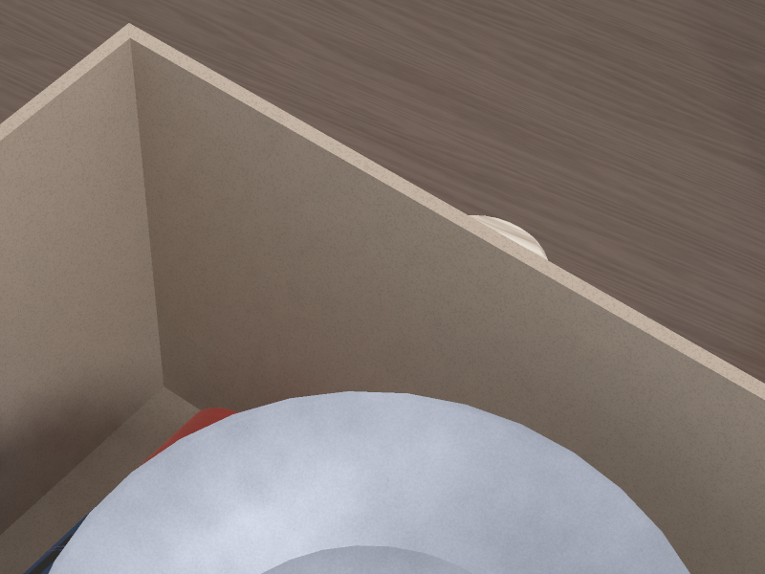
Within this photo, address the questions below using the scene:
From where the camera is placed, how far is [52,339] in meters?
1.076

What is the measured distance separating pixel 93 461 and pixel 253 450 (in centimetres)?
24.2

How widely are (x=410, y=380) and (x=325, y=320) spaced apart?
4.5 centimetres

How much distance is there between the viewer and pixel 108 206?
106.2cm

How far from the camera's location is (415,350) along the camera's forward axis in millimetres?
1019

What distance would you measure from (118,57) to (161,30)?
170.7cm

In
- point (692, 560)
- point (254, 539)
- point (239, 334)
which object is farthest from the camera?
point (239, 334)

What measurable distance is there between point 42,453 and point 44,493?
26 mm

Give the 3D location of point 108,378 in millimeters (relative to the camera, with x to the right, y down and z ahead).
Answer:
(-121, 40, 1131)

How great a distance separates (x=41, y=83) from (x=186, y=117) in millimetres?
1658

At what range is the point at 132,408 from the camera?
1.162 metres

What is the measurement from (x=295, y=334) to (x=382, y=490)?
160mm

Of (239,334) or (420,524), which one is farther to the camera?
(239,334)

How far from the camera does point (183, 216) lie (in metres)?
1.072

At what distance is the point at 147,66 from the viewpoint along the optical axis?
3.343 feet

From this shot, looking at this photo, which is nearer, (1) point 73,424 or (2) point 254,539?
(2) point 254,539

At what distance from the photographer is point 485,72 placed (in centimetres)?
266.5

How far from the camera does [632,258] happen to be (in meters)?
2.489

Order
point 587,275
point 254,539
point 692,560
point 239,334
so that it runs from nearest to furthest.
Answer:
point 254,539 → point 692,560 → point 239,334 → point 587,275

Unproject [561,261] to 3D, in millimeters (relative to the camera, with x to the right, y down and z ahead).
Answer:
(174, -25, 2487)

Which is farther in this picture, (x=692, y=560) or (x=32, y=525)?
(x=32, y=525)

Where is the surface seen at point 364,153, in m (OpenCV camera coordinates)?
(-0.018, -0.135, 2.585)

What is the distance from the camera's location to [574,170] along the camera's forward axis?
256.9 cm
